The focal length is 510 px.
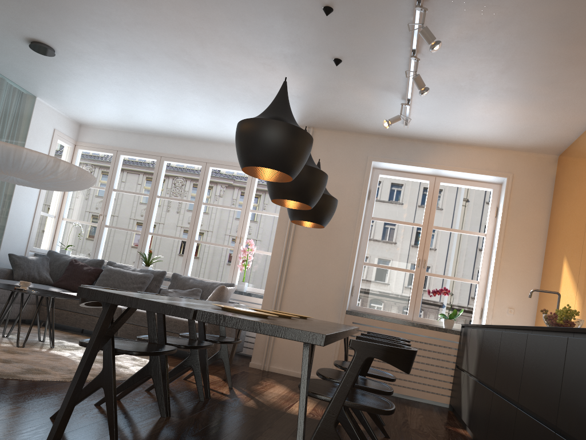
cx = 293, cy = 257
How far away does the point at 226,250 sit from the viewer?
206 ft

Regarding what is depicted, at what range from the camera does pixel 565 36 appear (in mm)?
3277

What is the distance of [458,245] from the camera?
170ft

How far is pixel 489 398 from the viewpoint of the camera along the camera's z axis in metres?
3.42

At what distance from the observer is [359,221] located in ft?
18.3

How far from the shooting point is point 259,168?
9.27ft

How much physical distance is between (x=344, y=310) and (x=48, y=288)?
3381 millimetres

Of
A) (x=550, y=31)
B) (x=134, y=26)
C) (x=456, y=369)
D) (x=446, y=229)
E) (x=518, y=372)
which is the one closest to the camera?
(x=518, y=372)

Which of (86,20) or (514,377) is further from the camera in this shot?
(86,20)

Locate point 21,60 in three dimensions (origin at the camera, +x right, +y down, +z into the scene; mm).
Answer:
(-2903, -2111, 5410)

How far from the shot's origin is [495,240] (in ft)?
17.8

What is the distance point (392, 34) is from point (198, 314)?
264 centimetres

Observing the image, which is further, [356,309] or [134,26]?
[356,309]

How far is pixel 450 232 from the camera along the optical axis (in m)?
54.6

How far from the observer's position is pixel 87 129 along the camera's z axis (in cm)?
744

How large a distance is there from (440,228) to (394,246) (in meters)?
51.3

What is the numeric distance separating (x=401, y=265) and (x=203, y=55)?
2071 inches

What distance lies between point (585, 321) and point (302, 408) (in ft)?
9.37

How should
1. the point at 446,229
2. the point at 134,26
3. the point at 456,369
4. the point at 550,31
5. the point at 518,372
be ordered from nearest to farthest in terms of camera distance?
the point at 518,372 < the point at 550,31 < the point at 134,26 < the point at 456,369 < the point at 446,229

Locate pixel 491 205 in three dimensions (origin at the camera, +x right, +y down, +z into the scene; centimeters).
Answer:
(219, -58, 558)

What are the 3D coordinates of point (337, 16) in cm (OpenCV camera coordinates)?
(31, -168, 352)

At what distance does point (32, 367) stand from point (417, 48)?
11.7 feet

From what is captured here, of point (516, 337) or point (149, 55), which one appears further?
point (149, 55)
